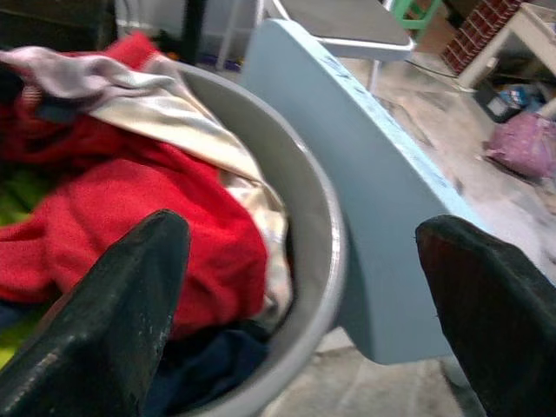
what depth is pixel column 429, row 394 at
0.909 meters, roughly.
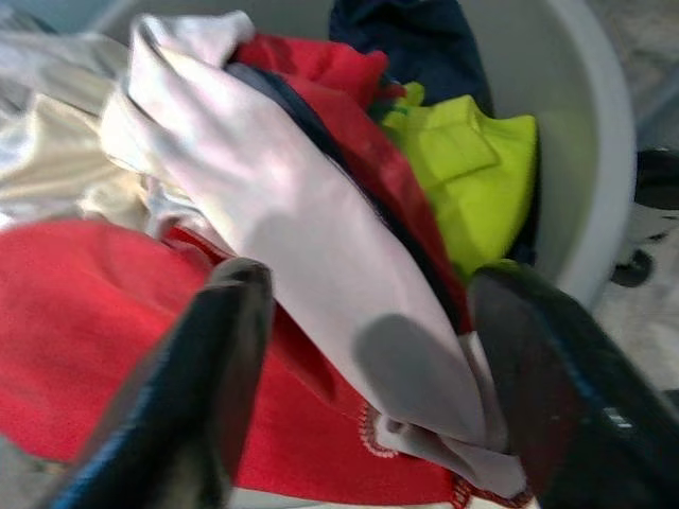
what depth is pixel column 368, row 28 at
0.292 meters, roughly.
